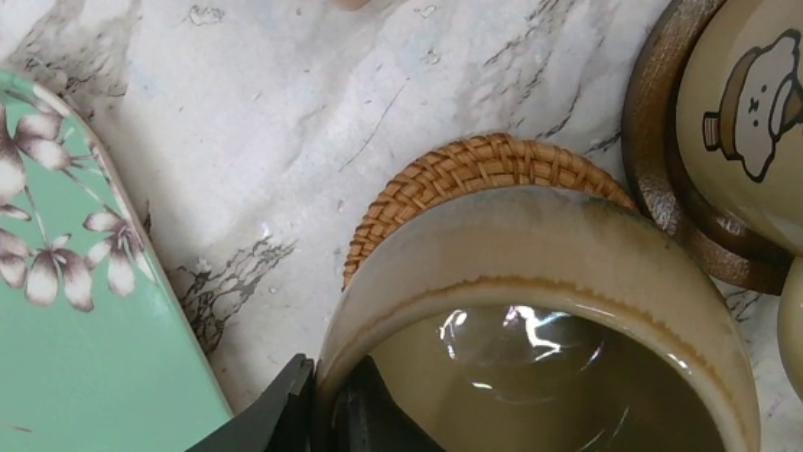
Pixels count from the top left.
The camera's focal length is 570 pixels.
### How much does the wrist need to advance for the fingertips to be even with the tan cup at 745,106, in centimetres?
about 2.8 centimetres

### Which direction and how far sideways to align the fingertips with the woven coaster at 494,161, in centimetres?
right 5.2 centimetres

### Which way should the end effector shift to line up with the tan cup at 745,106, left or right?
right

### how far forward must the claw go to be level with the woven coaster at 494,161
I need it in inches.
about 2.7 inches

